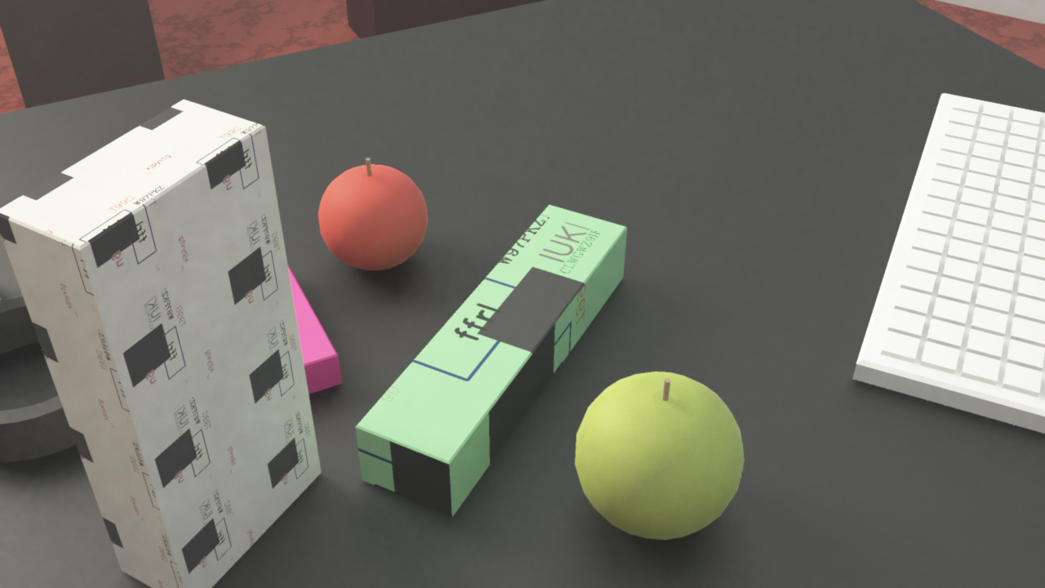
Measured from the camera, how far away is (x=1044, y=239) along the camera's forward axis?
611 millimetres

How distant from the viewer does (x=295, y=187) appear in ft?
2.22

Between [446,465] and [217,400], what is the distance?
99 mm

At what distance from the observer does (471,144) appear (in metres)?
0.72

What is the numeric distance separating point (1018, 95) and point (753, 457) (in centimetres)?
42.5

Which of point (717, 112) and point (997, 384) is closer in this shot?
point (997, 384)

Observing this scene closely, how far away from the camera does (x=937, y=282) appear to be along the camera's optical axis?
1.915ft

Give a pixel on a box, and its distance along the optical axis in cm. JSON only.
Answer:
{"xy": [491, 361], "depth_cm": 50.1}

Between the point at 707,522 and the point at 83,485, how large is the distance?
0.28 m

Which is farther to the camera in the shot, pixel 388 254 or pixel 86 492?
pixel 388 254

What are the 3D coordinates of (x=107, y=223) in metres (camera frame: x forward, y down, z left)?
(0.335, -0.022, 0.127)

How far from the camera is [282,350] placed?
43.5 cm

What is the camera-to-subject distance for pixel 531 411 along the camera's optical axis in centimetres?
52.6

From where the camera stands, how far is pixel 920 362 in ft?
1.75

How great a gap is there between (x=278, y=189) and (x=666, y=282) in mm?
248

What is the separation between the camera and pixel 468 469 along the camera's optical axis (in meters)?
0.47

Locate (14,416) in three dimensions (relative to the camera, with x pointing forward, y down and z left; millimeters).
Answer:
(488, 55, 227)

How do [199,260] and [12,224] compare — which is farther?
[199,260]
